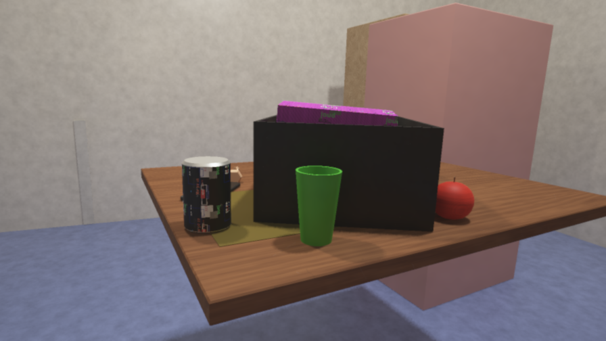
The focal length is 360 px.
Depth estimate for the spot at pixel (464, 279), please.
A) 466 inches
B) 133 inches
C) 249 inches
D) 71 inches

D

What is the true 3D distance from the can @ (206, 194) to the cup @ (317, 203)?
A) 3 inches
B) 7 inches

B

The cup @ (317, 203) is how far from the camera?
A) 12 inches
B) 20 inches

B

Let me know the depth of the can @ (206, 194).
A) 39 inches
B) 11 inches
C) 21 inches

C

